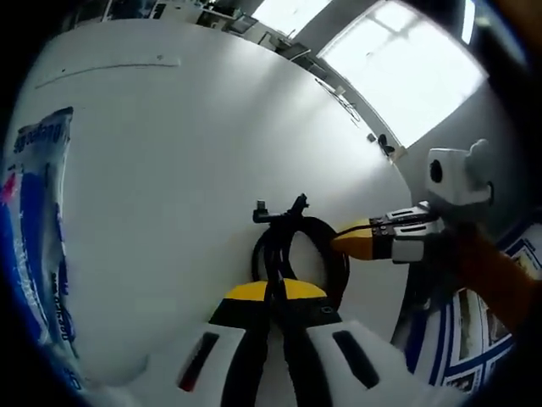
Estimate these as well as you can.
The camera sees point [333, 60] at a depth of 181.5cm.
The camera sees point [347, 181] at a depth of 32.5cm.
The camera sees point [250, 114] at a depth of 23.7cm.
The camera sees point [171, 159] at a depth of 13.0cm.
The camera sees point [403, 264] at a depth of 33.9cm.
